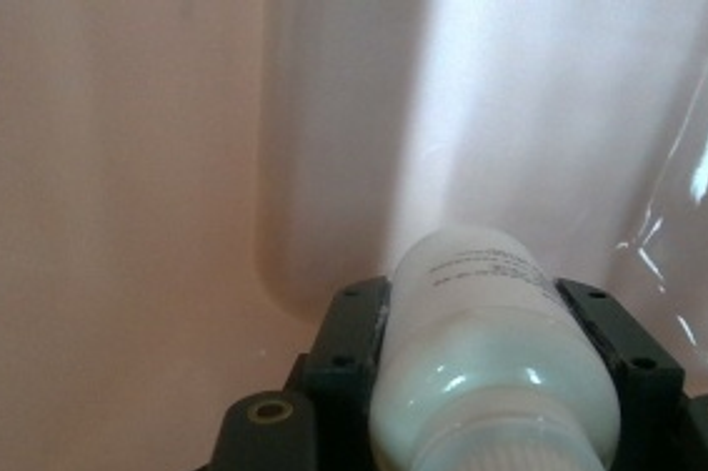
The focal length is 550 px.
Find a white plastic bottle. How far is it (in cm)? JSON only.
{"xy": [494, 402], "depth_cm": 6.7}
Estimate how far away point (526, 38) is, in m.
0.118
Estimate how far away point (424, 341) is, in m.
0.073
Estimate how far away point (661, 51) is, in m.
0.118
